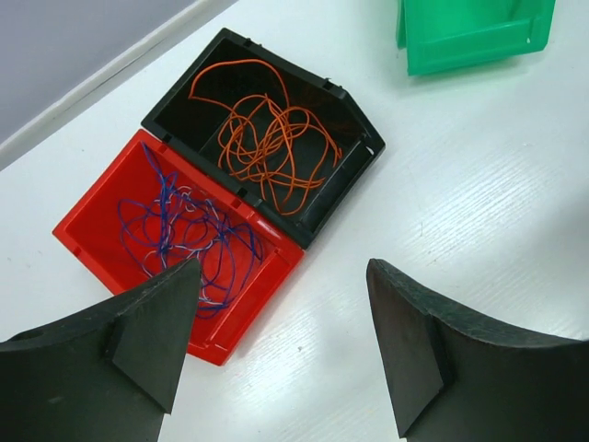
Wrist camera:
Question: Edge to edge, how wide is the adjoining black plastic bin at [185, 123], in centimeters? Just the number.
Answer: 11.7

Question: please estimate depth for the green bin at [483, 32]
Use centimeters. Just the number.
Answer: 31.0

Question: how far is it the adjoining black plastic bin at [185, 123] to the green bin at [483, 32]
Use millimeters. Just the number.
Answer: 281

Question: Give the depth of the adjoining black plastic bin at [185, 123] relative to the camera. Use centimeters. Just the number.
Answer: 34.5

